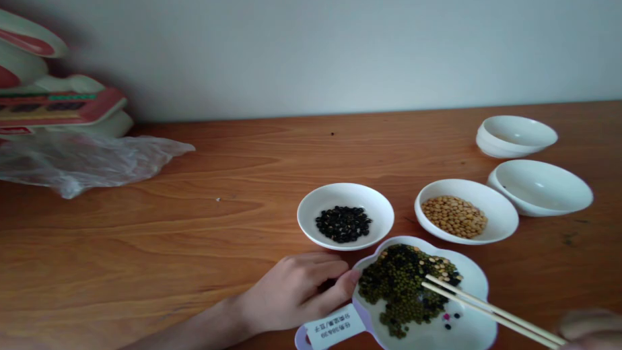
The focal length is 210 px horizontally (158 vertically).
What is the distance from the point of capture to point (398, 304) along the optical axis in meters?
0.194

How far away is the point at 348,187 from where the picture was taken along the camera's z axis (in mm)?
274

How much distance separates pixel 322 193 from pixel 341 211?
4.9cm

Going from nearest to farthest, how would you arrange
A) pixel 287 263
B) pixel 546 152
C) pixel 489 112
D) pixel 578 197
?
pixel 287 263, pixel 578 197, pixel 546 152, pixel 489 112

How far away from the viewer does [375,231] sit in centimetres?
25.6

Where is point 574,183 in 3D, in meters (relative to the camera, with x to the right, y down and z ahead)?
(0.360, 0.014, 0.248)

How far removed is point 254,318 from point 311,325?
54 millimetres

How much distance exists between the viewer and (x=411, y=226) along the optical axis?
0.276 m

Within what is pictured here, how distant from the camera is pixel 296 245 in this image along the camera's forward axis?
271 mm

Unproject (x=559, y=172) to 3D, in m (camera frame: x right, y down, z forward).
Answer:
(0.353, -0.006, 0.263)

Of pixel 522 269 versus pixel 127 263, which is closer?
pixel 522 269

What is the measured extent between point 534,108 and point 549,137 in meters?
0.268

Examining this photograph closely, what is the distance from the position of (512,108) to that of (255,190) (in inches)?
26.48

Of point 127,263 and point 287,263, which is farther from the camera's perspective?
point 127,263

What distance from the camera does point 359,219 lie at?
0.283m

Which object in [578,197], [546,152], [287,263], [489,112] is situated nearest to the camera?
[287,263]

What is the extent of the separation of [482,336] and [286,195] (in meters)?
0.315

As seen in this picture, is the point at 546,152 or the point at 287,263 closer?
the point at 287,263

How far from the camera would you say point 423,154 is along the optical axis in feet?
1.297

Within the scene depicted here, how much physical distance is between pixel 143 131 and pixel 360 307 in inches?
23.40

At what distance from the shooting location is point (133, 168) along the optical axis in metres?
0.392

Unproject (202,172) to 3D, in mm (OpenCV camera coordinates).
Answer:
(-193, -1, 404)

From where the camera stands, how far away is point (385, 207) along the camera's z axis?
9.80 inches
